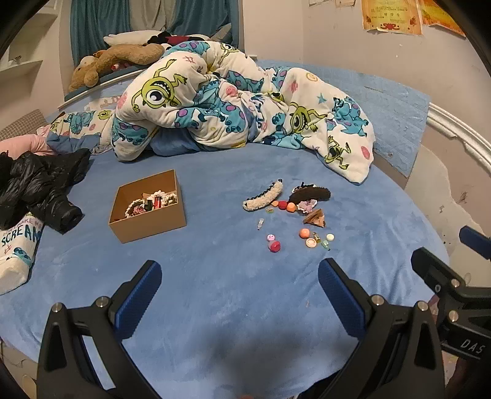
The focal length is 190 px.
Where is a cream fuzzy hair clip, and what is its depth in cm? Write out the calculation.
Position in the image: (263, 199)
Opposite edges: (244, 210), (283, 185)
Span in the image = √((283 − 244)² + (210 − 185)²) = 46 px
True span ≈ 12.9 cm
Depth = focal length × true span ÷ span in the image = 190 × 12.9 ÷ 46 = 53.3 cm
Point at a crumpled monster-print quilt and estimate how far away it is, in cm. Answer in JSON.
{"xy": [233, 110], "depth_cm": 74.1}
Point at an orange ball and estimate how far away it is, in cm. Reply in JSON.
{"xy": [304, 233], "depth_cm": 41.2}
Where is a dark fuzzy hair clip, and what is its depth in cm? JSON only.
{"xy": [311, 193], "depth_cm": 49.0}
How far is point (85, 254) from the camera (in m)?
0.403
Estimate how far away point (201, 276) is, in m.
0.367
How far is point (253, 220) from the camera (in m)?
0.477
